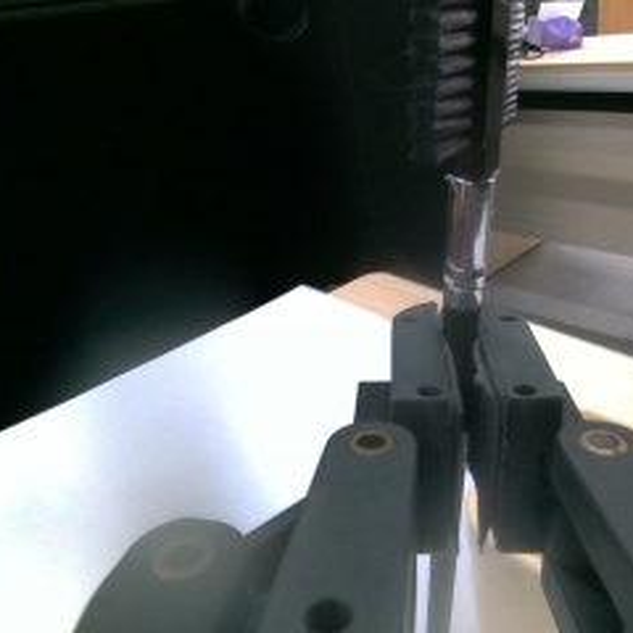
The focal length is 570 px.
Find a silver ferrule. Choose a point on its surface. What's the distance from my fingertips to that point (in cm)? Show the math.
Where the fingertips would meet: at (450, 359), depth ≈ 11.2 cm
Silver ferrule: at (470, 191), depth ≈ 8.5 cm
Forward = object depth − fingertip depth = 8.5 − 11.2 = -2.7 cm
Right of the fingertips ≈ 0.1 cm
Down from the fingertips ≈ -2.7 cm
Distance = √(forward² + right² + down²) = √((-2.7)² + 0.1² + (-2.7)²) = 3.8 cm
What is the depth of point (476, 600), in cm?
20.6
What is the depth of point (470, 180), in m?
0.085
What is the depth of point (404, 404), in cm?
7.8
